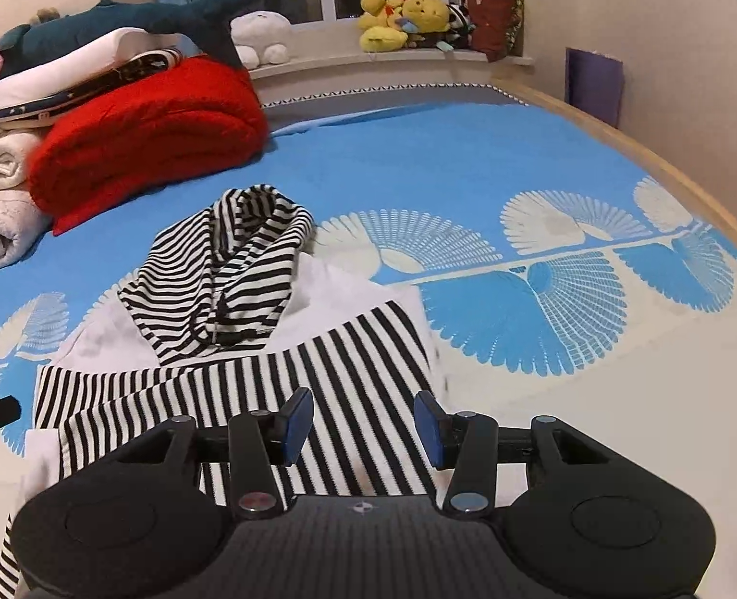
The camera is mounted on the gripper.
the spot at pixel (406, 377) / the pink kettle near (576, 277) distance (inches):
not in frame
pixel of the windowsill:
(361, 57)
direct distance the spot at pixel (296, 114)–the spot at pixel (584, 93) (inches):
38.0
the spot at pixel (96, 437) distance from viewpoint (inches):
10.3
